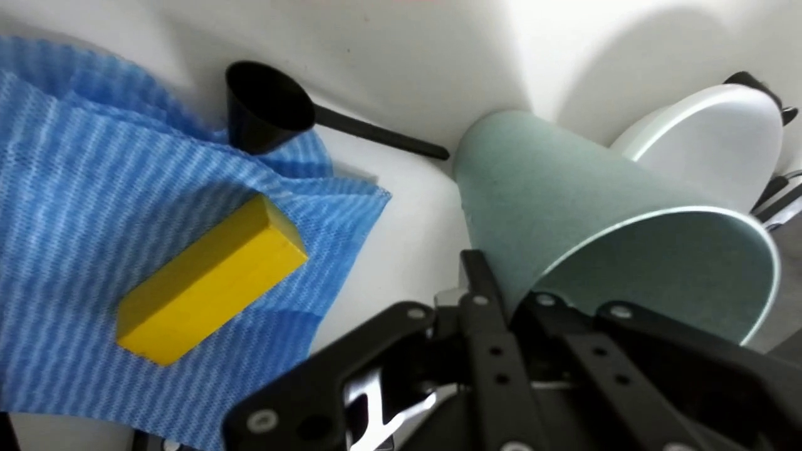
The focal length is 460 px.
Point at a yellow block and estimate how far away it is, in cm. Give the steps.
Position in the image: (212, 282)
Endpoints: (125, 349), (290, 220)
Size in the image = √((290 - 125)² + (349 - 220)²) = 209 px
True size ≈ 8.6 cm
Depth = focal length × true size / size in the image = 460 × 8.6 / 209 = 18.9 cm
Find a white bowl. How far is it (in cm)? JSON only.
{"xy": [708, 150], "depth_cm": 29.1}
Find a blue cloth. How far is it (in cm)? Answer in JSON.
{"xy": [69, 251], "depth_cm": 18.4}
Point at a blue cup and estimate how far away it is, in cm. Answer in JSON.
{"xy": [532, 182], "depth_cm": 16.3}
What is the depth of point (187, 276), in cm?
19.3
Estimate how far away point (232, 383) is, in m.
0.245
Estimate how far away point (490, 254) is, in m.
0.159
